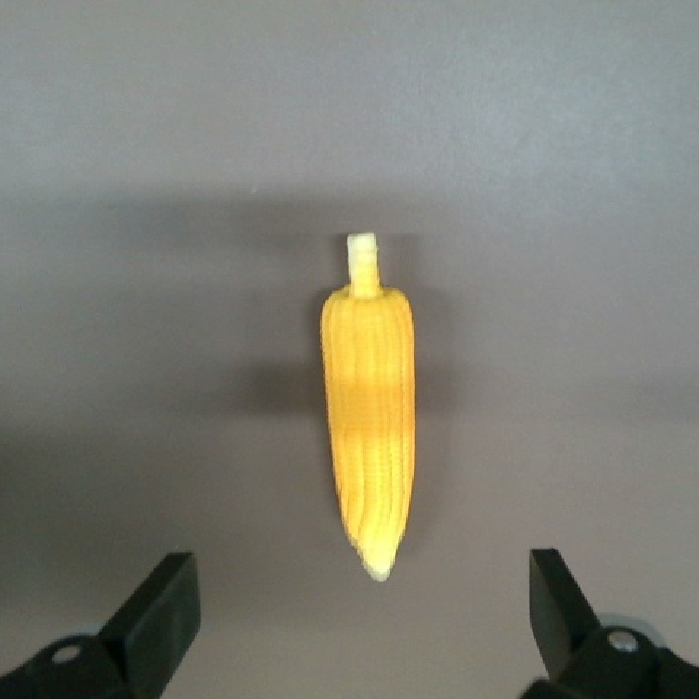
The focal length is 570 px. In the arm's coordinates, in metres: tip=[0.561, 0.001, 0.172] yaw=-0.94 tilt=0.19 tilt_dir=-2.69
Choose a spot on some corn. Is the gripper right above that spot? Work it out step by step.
Corn: at (367, 338)
Going straight down, the gripper lands at: (387, 389)
Offset right in the picture ≈ -0.009 m
Offset up in the picture ≈ 0.026 m
Picture right, in the arm's axes = (cos(yaw), sin(yaw)) = (cos(-0.94), sin(-0.94)) = (0.590, -0.808)
Picture up, in the arm's axes = (-sin(yaw), cos(yaw)) = (0.808, 0.590)
Move = offset right × picture right + offset up × picture up = -0.009 × (0.590, -0.808) + 0.026 × (0.808, 0.590) = (0.016, 0.023) m
Target = tip + move = (0.561, 0.001) + (0.016, 0.023) = (0.577, 0.024) m
Distance to move = √(0.016² + 0.023²) = 0.028 m
Lined up (within 0.02 m)? 0.028 ≥ 0.02, so no
